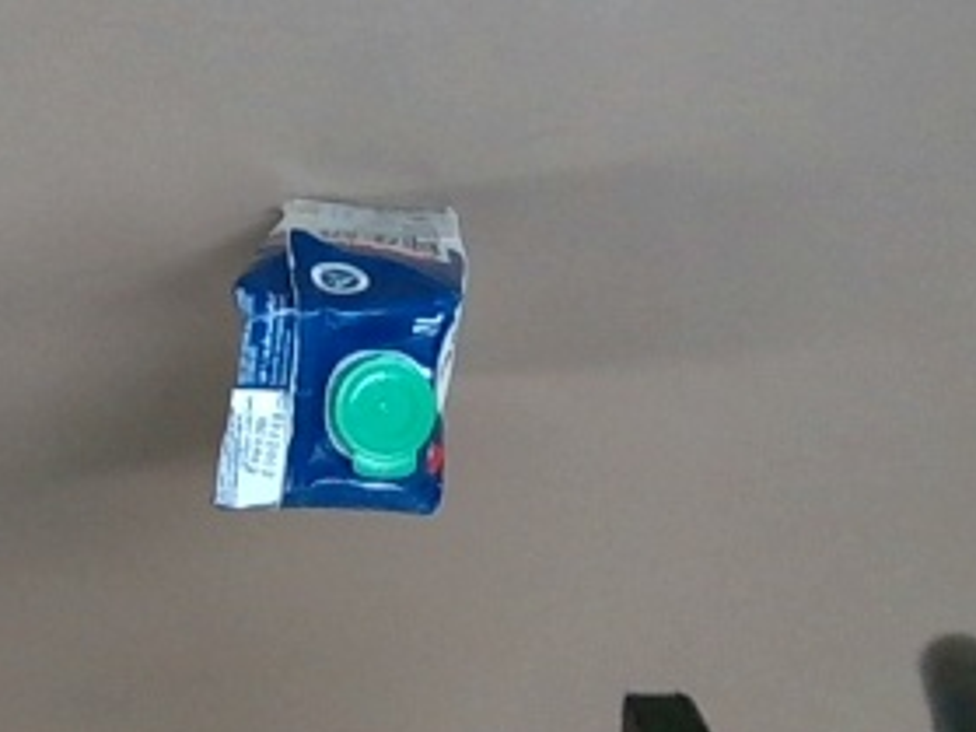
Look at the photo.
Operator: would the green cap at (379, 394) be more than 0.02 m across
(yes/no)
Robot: yes
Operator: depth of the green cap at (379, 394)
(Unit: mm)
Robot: 394 mm
